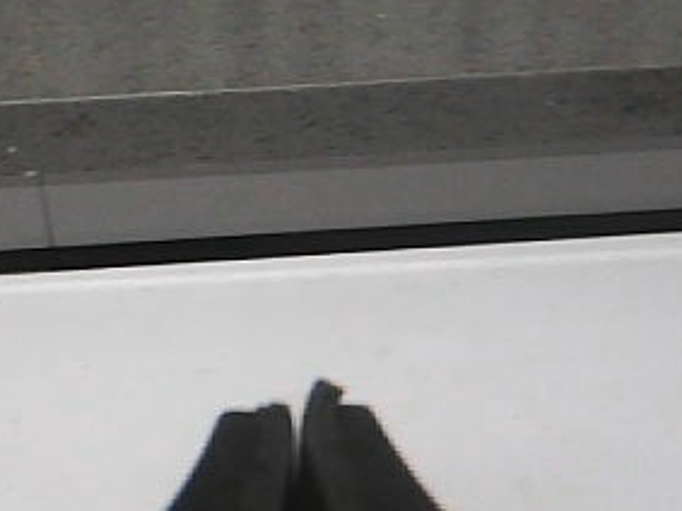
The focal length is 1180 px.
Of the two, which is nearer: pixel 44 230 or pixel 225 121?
pixel 225 121

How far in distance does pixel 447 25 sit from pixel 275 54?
0.09 metres

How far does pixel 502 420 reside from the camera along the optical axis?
493mm

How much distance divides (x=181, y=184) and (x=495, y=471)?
21.6 cm

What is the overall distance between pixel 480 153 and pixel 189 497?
0.49 meters

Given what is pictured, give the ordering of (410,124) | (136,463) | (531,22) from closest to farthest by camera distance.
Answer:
1. (136,463)
2. (410,124)
3. (531,22)

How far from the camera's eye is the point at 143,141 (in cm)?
55.5

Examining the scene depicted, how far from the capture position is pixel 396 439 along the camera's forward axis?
485 mm

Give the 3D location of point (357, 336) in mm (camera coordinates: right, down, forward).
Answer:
(8, 37, 544)

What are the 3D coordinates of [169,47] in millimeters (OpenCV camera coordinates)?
(-87, -106, 592)

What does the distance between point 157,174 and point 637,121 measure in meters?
0.23

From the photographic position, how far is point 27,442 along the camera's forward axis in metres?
0.49

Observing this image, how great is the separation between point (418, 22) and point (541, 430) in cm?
23.1

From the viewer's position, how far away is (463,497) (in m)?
0.46

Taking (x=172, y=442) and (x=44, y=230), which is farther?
(x=44, y=230)

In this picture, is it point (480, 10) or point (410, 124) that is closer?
point (410, 124)

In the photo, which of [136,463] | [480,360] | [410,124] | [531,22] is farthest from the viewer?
[531,22]

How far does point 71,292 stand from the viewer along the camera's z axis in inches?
22.74

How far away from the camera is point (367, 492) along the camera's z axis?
0.334 ft

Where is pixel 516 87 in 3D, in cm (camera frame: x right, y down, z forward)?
(8.2, -7.9, 55.6)

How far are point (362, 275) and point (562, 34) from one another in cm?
15.6

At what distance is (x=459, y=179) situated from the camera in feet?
1.96

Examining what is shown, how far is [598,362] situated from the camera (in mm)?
523
